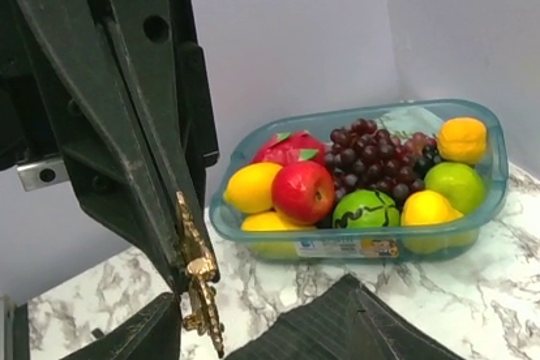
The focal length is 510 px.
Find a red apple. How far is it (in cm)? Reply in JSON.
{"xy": [301, 187], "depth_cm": 61.8}
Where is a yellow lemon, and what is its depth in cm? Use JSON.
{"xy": [247, 193], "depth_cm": 67.1}
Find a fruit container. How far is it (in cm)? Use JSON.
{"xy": [446, 240], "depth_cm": 58.0}
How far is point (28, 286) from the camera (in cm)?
82.6
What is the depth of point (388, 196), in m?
0.633
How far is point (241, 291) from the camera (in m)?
0.675
